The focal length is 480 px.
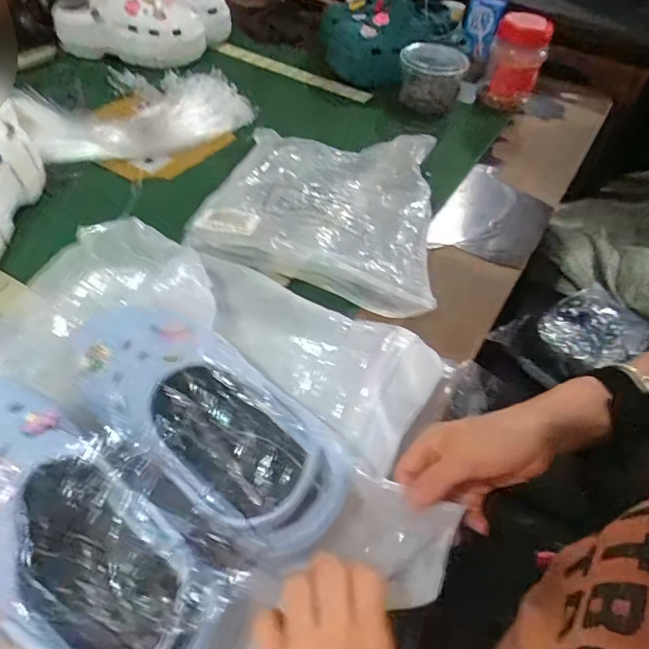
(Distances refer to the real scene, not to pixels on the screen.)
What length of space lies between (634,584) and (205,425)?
9.19 inches

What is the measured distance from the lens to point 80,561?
10.28 inches

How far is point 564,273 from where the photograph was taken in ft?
3.303

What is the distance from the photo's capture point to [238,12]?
3.680 feet

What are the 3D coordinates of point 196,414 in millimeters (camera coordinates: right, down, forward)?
(-81, 58, 305)

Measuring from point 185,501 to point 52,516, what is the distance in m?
0.071

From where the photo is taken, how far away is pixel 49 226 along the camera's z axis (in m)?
0.607

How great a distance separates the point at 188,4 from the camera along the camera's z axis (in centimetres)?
89.8

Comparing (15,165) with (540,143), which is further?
(540,143)

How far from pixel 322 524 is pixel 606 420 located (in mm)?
208

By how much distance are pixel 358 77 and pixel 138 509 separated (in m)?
0.918

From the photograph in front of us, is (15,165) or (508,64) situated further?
(508,64)

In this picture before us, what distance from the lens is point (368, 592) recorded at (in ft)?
0.882

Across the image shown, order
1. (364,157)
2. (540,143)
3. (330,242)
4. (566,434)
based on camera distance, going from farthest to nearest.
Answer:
1. (540,143)
2. (364,157)
3. (330,242)
4. (566,434)

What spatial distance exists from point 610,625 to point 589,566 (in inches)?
1.51

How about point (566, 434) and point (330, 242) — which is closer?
point (566, 434)

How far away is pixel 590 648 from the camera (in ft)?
0.636

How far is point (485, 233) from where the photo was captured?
0.662 m

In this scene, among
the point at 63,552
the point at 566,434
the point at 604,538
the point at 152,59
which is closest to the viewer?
the point at 604,538

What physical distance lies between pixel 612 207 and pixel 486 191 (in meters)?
0.914

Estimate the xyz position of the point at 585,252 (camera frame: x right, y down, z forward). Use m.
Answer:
(0.565, -0.156, 1.033)

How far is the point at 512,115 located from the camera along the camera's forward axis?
886 millimetres

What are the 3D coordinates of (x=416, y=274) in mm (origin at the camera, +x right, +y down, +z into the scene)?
(100, -54, 517)
